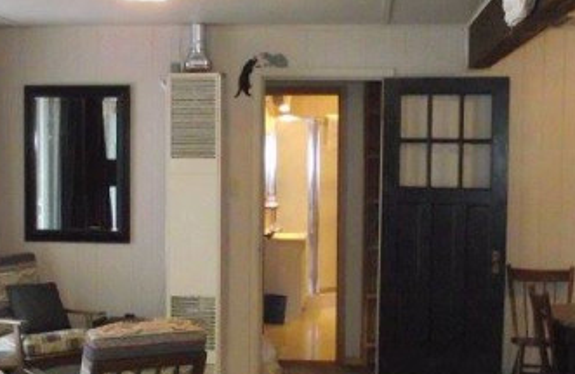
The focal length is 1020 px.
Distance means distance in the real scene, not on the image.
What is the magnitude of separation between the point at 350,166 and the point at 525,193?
5.62ft

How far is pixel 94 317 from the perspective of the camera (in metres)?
6.41

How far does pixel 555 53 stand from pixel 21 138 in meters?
3.63

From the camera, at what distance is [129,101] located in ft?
22.8

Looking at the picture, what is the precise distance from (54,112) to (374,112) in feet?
8.15

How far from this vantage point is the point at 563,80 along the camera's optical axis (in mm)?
6893

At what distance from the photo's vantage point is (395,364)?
6.90 meters

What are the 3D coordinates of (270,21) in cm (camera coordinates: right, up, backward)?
(-12, 107, -672)

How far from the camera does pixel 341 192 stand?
8.16 meters

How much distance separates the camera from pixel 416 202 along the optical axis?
6.84m

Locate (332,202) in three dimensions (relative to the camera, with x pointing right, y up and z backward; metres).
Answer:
(0.47, -0.17, -10.97)

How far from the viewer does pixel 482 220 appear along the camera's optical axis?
6.80 meters

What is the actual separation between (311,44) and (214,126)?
88cm

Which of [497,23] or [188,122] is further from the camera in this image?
[188,122]

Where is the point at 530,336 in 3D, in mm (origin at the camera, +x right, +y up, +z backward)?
(1583, -984, -6843)

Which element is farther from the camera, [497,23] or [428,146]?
[428,146]

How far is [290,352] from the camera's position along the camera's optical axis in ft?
28.1

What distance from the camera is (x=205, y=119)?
21.9 ft

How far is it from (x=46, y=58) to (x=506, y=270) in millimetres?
3416

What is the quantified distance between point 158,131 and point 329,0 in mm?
1729
